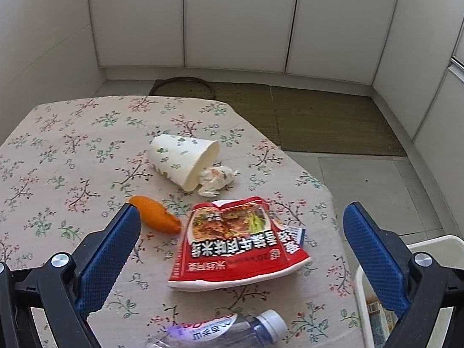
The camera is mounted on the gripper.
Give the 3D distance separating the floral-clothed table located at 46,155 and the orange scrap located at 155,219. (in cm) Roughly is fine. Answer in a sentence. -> The actual distance between the floral-clothed table located at 46,155 and the orange scrap located at 155,219 is close to 25 centimeters.
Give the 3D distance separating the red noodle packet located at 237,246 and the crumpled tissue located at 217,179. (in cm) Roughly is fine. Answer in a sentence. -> The actual distance between the red noodle packet located at 237,246 and the crumpled tissue located at 217,179 is close to 12 centimeters.
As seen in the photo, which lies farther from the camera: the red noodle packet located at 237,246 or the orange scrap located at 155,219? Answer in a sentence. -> As for the red noodle packet located at 237,246 and the orange scrap located at 155,219, the farther away is the orange scrap.
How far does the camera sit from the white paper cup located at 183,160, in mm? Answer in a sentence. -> The white paper cup located at 183,160 sits 323 millimeters from the camera.
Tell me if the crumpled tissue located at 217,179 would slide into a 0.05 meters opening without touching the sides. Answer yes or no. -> Yes
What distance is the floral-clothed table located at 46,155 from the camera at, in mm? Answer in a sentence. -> Looking through the camera, the floral-clothed table located at 46,155 is about 340 millimeters away.
